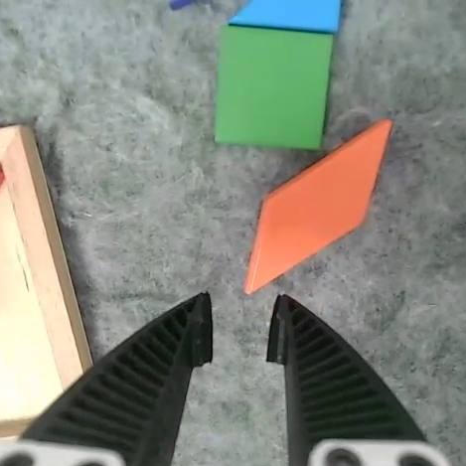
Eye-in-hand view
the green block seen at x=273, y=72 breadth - 3.5 centimeters
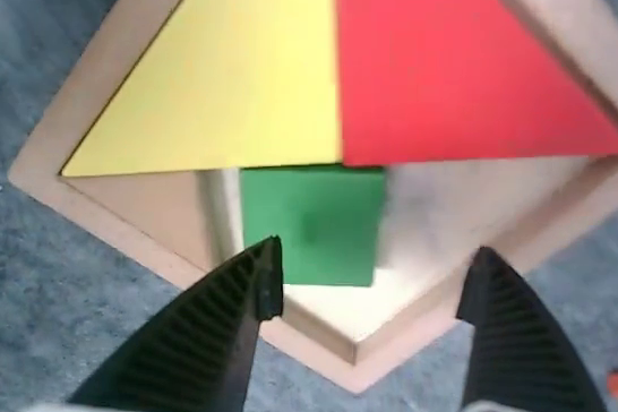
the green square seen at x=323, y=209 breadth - 3.5 centimeters
